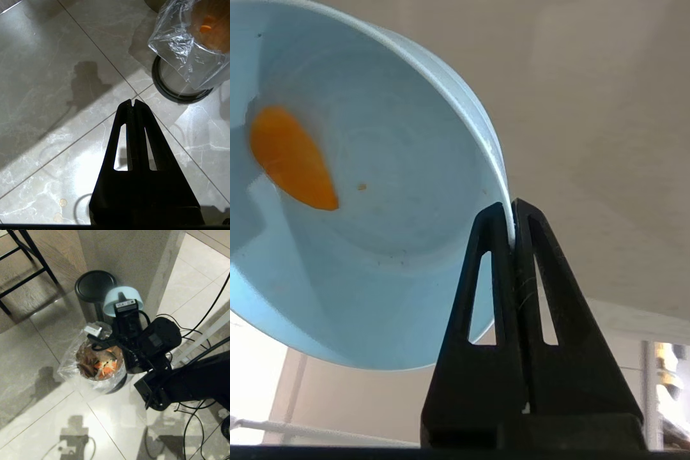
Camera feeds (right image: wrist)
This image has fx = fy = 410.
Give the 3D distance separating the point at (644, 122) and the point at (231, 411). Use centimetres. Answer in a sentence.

As the crow flies, the point at (644, 122) to the point at (231, 411) is 119.1 centimetres.

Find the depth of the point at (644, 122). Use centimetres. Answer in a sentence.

The point at (644, 122) sits 42.1 centimetres from the camera.

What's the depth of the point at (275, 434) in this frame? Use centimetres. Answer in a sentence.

Looking through the camera, the point at (275, 434) is about 118.3 centimetres away.

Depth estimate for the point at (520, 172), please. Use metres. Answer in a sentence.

The distance between the lens and the point at (520, 172) is 0.403 metres.

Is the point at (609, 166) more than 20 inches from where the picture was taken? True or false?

False

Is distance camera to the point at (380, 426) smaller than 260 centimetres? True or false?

True

